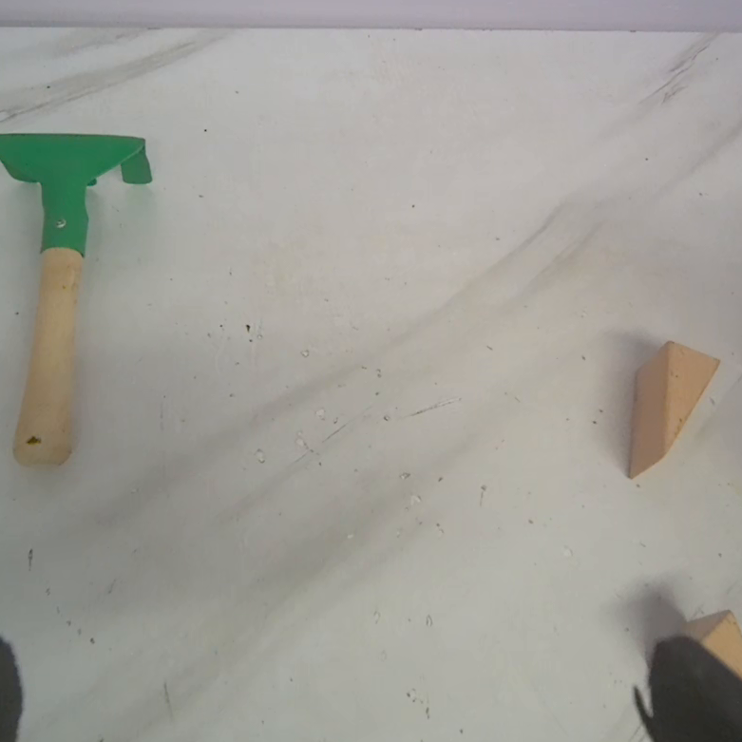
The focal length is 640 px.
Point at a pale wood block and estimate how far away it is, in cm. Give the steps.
Position in the image: (675, 376)
Edge pixels: (630, 450), (691, 348)
Apparent size = sqrt((691 - 630)**2 + (450 - 348)**2) = 119 px
Actual size ~ 5.3 cm
Depth = focal length * actual size / apparent size = 640 * 5.3 / 119 = 28.5 cm
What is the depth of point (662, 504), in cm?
29.5
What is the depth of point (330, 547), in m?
0.27
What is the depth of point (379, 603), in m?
0.26
